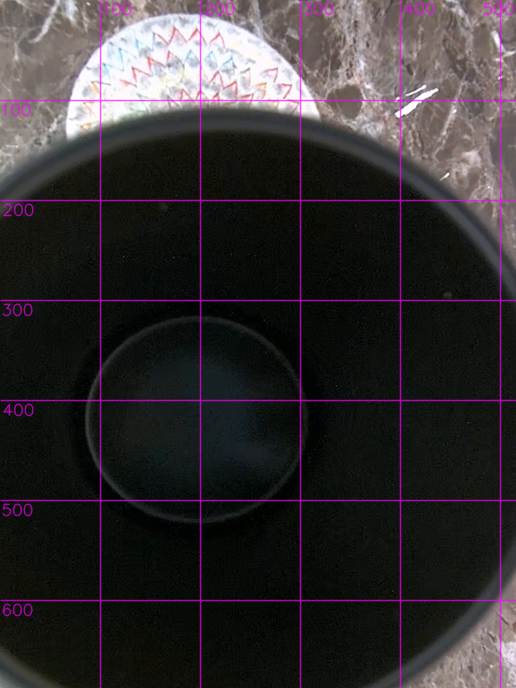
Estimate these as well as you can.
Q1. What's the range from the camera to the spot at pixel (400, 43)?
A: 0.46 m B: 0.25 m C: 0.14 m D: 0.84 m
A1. B

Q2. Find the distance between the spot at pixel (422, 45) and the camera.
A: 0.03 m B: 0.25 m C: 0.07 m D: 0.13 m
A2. B

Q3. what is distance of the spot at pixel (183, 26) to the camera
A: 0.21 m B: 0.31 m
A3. A

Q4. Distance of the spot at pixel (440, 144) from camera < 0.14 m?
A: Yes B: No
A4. B

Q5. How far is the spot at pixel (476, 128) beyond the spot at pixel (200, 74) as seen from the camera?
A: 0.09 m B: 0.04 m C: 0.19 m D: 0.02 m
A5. B

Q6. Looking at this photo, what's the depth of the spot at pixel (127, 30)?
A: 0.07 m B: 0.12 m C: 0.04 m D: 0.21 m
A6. D

